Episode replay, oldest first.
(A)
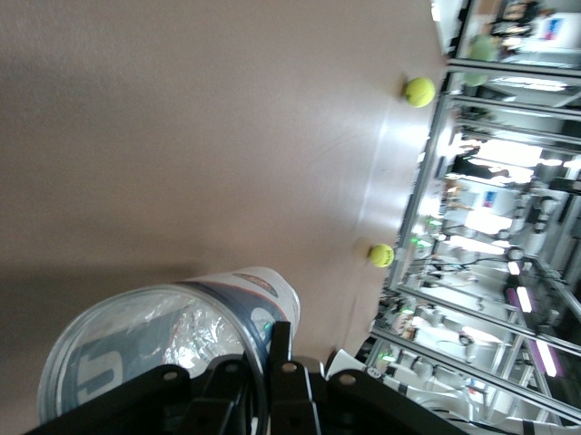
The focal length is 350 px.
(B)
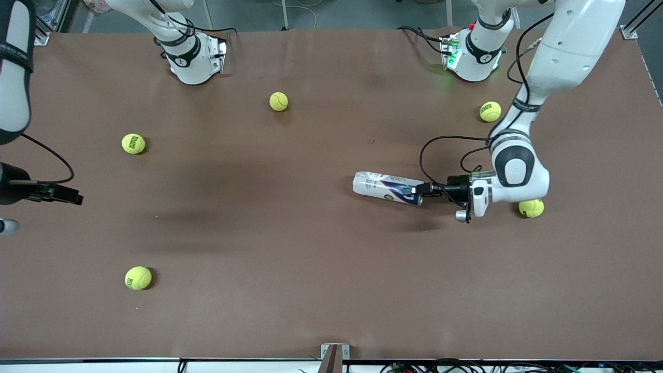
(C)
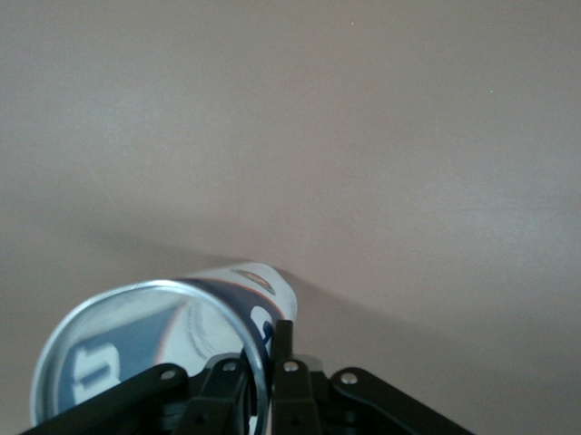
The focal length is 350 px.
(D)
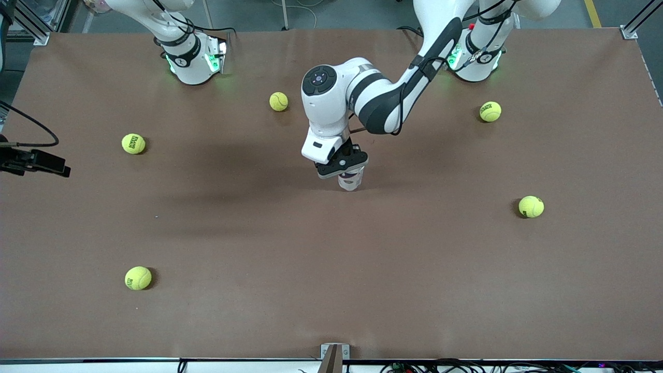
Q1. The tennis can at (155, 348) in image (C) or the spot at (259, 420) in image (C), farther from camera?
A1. The tennis can at (155, 348) in image (C)

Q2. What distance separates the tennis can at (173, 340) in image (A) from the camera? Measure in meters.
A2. Roughly 0.194 metres

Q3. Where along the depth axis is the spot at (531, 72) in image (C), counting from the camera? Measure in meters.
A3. Roughly 0.299 metres

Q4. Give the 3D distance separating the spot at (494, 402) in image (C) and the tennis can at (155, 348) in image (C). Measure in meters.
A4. Roughly 0.286 metres

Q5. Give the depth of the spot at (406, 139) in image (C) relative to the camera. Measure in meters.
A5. Roughly 0.308 metres

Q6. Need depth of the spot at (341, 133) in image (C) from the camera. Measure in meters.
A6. Roughly 0.312 metres

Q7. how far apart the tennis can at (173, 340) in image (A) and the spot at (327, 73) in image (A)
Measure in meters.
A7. Roughly 0.369 metres

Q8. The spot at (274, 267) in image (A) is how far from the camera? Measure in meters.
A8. Roughly 0.460 metres

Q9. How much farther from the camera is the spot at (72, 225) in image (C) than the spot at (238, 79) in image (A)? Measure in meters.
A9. 0.047 metres

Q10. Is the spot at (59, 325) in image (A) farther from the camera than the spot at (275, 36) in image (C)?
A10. No

